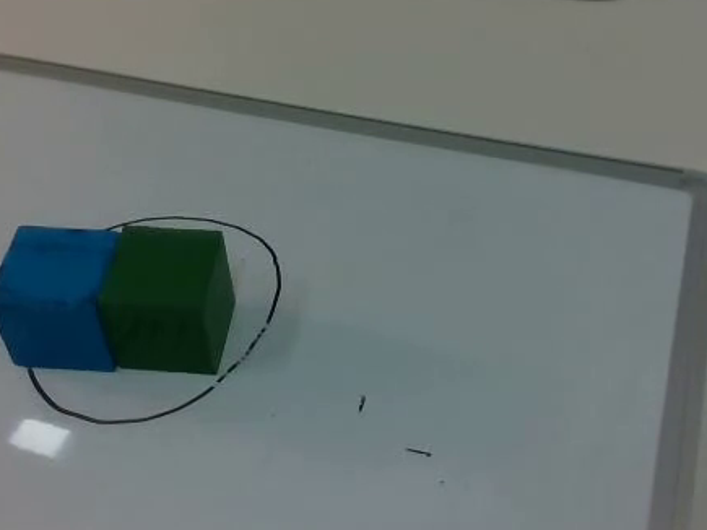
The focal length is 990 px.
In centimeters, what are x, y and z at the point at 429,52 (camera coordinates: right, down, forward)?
(5.0, -13.8, 66.0)

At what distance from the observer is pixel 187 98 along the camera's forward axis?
24.54 inches

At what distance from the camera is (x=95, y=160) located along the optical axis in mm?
583

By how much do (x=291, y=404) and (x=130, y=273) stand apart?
94mm

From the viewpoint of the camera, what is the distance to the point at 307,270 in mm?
516

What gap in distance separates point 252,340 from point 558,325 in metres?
0.15

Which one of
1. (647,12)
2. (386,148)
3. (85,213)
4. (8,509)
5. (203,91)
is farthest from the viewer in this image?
(647,12)

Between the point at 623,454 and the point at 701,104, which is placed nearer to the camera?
the point at 623,454

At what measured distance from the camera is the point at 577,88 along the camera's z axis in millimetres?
629

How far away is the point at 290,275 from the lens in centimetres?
51.4

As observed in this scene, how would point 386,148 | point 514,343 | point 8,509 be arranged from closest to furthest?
point 8,509 < point 514,343 < point 386,148

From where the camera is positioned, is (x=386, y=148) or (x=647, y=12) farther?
(x=647, y=12)

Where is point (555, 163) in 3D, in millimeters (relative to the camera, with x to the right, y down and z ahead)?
(115, -58, 572)

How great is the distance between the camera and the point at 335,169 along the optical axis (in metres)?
0.57

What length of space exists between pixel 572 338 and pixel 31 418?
0.843 feet

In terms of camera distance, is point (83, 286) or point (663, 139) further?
point (663, 139)

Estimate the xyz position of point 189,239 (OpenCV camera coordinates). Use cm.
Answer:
(-7.6, -1.2, 46.2)

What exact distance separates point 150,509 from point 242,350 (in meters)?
0.09

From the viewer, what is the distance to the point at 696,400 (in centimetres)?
45.1

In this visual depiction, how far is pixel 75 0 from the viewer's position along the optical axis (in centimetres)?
71.0

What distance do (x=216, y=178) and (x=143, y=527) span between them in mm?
227

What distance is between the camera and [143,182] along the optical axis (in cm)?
56.8
